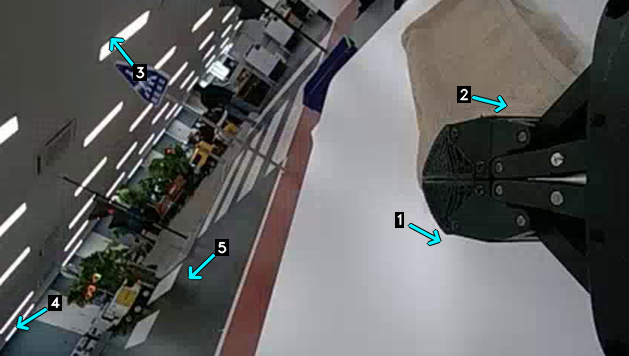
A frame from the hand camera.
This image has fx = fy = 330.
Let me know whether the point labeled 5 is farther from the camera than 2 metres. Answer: yes
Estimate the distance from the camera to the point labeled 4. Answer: Along the camera's viewing axis, the point labeled 4 is 8.28 metres out.
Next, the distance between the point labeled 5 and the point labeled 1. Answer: The estimated distance from the point labeled 1 to the point labeled 5 is 5.09 metres.
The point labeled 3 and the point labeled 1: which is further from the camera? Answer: Between the point labeled 3 and the point labeled 1, the greater distance from the camera belongs to the point labeled 3.
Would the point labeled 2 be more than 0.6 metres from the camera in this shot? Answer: no
